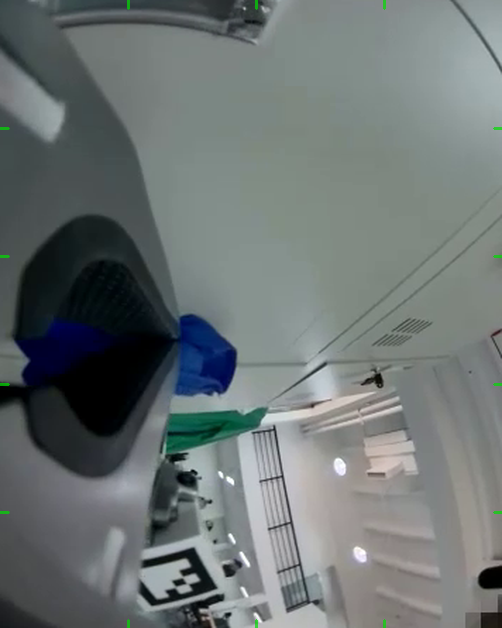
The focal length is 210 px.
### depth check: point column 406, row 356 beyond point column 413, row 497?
nope

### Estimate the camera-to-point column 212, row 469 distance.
It's about 213 inches away.

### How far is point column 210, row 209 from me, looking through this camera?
I'd say 4 inches.

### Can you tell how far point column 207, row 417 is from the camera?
43 inches, roughly.

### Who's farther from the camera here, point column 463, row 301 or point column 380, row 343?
Point column 380, row 343 sits farther back.

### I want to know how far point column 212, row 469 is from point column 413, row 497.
My estimate is 209 inches.

